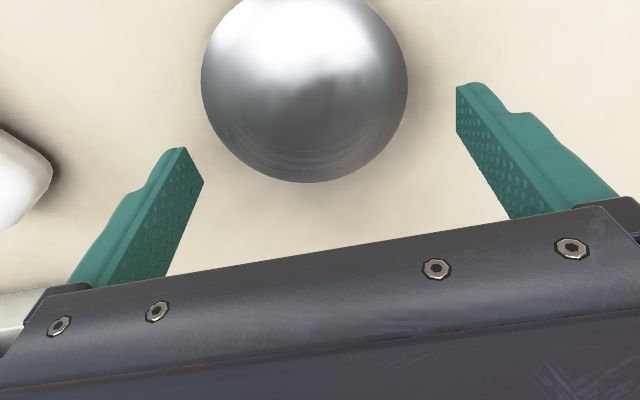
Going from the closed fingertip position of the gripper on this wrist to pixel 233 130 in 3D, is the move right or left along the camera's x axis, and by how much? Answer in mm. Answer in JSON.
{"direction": "left", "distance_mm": 38}

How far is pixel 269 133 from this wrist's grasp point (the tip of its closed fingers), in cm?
2.5

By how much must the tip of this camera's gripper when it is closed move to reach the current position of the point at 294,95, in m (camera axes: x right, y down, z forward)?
(-0.010, -0.018, 0.000)

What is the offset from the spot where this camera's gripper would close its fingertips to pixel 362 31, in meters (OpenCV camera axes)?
(0.017, -0.038, -0.014)

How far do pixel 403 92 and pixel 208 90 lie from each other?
0.084 metres

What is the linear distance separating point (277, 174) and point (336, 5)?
0.080m

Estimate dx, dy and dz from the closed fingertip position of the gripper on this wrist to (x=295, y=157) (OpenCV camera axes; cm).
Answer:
(-1.1, 0.6, 2.0)

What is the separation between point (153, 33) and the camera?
158mm

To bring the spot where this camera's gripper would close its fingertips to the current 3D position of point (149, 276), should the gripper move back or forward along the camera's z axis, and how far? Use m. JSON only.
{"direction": "back", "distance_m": 0.038}

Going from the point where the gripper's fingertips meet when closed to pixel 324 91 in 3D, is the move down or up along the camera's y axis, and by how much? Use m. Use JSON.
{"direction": "up", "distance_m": 0.019}

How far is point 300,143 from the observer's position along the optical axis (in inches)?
6.51

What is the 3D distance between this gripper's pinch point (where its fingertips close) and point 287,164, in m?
0.028

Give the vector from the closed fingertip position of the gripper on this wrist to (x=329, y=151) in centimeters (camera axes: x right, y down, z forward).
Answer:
(0.5, 0.3, 1.8)

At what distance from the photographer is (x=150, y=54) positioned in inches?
6.43

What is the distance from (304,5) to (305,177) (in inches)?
3.04

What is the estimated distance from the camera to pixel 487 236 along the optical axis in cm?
6.2

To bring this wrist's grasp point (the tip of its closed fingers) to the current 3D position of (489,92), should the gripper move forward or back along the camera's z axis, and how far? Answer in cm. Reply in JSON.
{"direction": "back", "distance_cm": 2.4}

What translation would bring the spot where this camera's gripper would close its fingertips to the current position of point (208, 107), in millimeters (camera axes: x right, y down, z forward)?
(-49, -15, 8)

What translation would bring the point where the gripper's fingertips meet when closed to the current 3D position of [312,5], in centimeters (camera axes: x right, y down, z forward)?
(-0.2, -4.5, -1.9)

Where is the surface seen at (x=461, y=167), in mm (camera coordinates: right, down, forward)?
(80, -18, 203)
